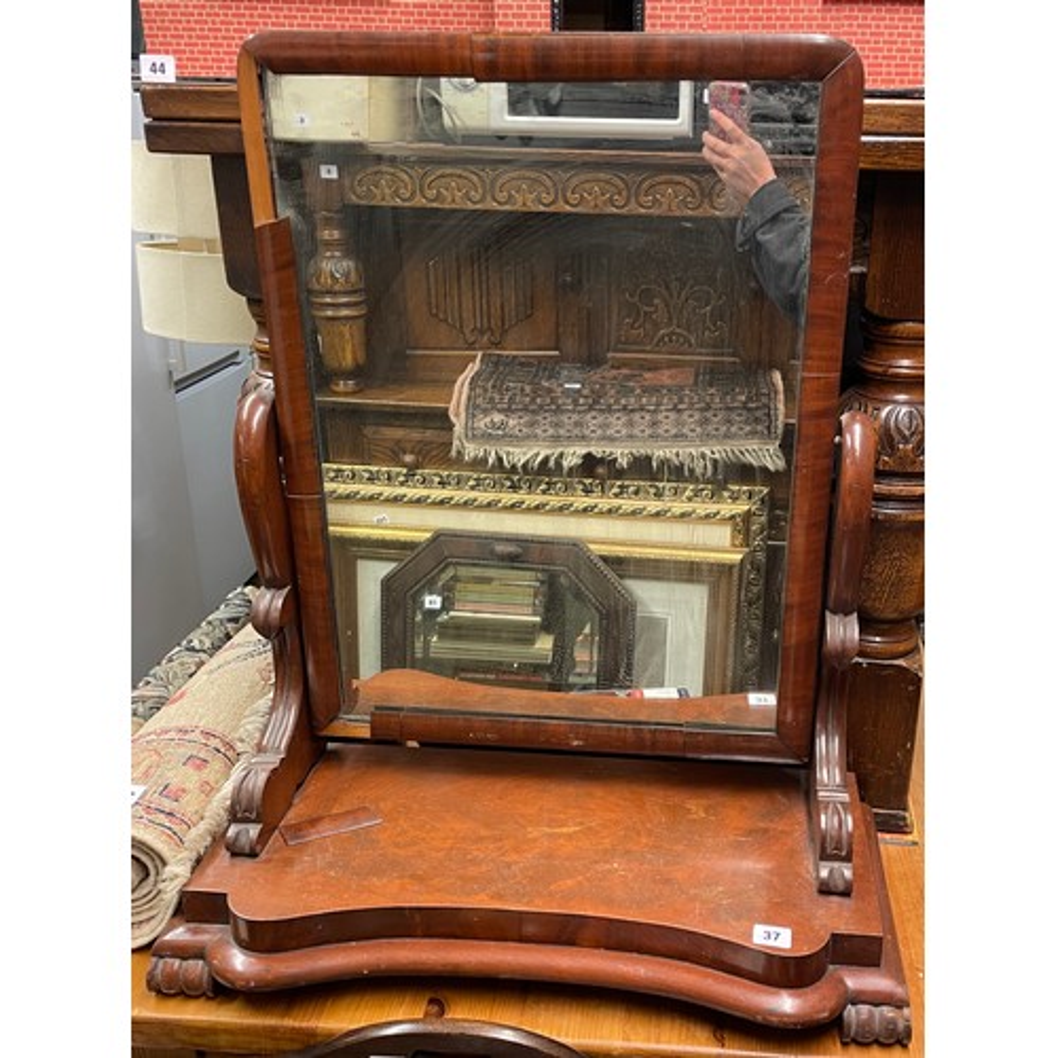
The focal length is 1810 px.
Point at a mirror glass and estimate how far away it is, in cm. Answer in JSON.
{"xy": [549, 377], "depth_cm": 168.1}
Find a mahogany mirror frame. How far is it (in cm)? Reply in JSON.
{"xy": [817, 318], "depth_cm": 157.8}
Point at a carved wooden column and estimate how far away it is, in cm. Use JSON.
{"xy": [894, 502], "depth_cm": 174.9}
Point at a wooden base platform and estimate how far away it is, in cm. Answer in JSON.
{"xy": [549, 885], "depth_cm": 162.7}
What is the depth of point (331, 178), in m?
1.630
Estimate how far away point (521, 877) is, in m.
1.640
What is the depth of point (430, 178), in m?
1.625
